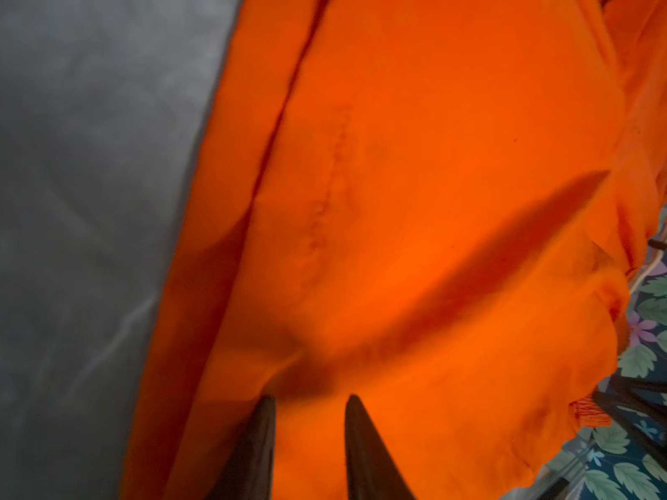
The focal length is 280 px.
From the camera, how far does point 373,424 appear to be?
79 millimetres

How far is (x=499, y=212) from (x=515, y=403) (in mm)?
157

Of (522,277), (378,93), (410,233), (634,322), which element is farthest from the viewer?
(634,322)

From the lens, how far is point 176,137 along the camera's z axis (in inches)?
2.57

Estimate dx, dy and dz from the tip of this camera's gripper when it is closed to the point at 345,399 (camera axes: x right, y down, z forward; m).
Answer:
(0.013, 0.003, 0.016)

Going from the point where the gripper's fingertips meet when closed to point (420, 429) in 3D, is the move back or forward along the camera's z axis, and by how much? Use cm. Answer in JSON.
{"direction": "forward", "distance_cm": 5.4}

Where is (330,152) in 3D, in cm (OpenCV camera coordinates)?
(-0.1, -2.6, 8.2)

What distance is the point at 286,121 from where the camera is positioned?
0.247 ft

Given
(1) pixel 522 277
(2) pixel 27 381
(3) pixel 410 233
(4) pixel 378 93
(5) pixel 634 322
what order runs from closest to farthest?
(2) pixel 27 381 → (4) pixel 378 93 → (3) pixel 410 233 → (1) pixel 522 277 → (5) pixel 634 322

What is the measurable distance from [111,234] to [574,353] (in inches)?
14.43

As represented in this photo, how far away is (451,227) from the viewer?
0.12 m

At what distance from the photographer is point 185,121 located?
0.07m

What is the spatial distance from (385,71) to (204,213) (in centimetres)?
6.6

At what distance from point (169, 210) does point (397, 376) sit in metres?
0.11

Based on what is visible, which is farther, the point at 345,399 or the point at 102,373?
the point at 345,399

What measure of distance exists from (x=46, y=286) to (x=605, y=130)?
287 mm

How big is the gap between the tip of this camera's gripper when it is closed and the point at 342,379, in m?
0.02

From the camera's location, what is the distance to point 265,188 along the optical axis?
0.08 m

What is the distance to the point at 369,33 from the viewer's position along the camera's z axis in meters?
0.08

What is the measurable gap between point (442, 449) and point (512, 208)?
0.13 m

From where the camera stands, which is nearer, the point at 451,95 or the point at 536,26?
the point at 451,95

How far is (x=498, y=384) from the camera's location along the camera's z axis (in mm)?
191

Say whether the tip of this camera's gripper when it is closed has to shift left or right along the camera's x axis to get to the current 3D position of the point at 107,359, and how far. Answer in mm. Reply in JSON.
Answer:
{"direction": "left", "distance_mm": 48}

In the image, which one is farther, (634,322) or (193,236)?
(634,322)

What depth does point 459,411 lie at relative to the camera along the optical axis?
16.7 cm

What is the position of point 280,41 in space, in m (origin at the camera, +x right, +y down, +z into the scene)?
(-0.014, -0.050, 0.071)

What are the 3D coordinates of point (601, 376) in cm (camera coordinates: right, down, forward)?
(29.2, 13.0, 32.9)
